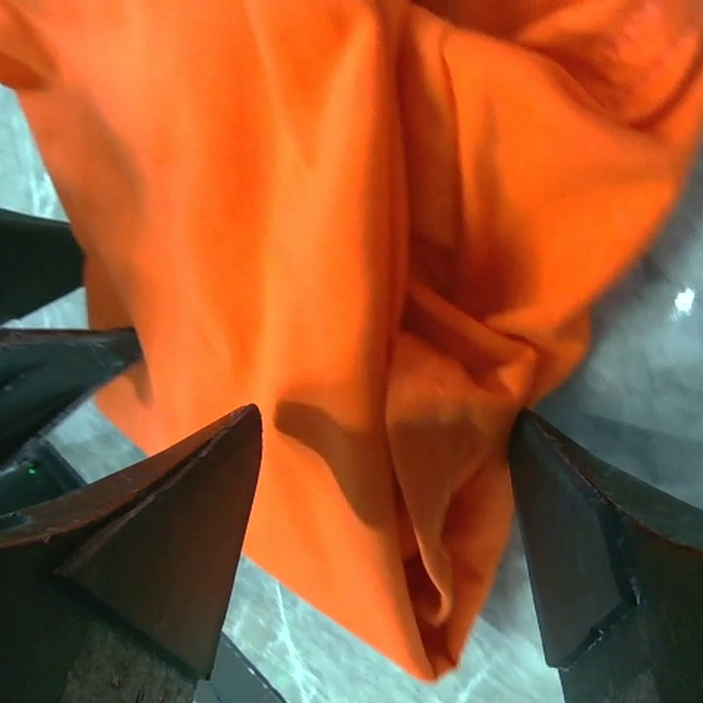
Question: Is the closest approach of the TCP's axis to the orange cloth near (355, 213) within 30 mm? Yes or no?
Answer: No

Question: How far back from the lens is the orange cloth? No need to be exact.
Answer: Estimated at 110 mm.

